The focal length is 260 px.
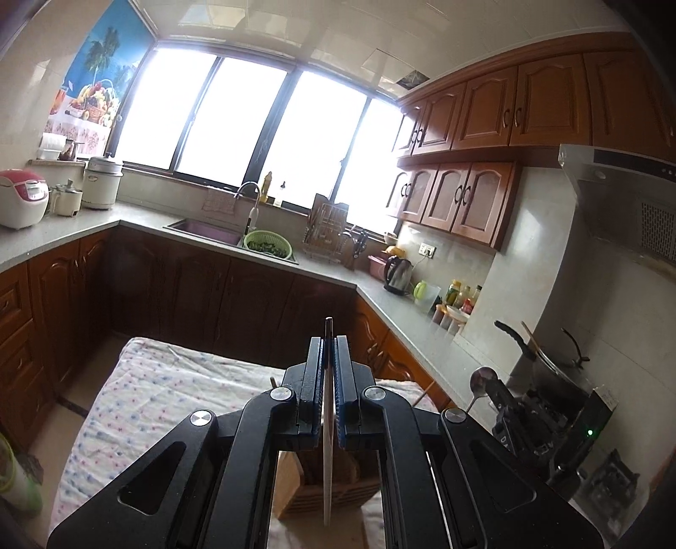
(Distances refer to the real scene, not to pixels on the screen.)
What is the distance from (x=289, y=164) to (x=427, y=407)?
6.204 feet

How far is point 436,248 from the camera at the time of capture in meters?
1.726

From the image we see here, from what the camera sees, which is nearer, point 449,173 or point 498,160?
point 498,160

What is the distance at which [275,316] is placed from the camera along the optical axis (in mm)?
1457

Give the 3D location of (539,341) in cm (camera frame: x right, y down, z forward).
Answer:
(80.5, 24.3, 71.0)

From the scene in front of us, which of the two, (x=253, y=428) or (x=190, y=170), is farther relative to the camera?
(x=190, y=170)

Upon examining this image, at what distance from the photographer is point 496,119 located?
841 millimetres

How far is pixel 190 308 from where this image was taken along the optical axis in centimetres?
133.4

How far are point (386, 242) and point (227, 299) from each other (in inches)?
54.08

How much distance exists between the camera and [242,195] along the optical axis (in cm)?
172.2

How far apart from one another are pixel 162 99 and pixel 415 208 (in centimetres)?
219.9

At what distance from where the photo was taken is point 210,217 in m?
1.703

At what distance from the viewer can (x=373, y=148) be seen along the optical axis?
6.634 ft

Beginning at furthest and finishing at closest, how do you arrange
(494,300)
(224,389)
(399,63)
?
(399,63), (494,300), (224,389)

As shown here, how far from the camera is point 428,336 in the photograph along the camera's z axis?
1036 mm

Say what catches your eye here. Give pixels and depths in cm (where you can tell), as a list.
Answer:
- dotted cloth [140, 406]: 32.5 cm
- spoon [483, 378]: 23.9 cm
- wooden utensil holder [309, 496]: 22.6 cm
- thin flat metal utensil [328, 456]

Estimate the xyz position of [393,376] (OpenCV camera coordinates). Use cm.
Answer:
(27.3, 39.9, 96.8)

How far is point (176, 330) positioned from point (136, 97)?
198.5 cm
